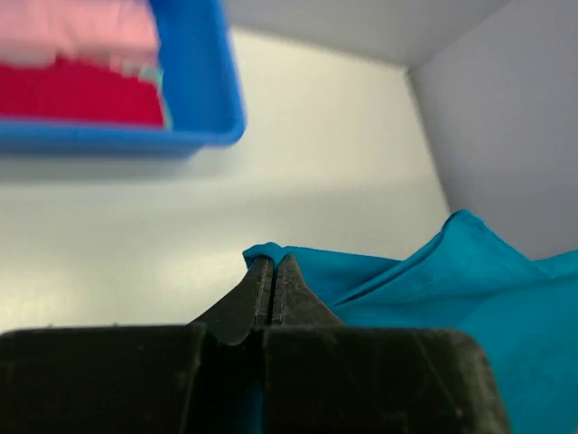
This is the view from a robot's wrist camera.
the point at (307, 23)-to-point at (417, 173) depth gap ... 17.2 centimetres
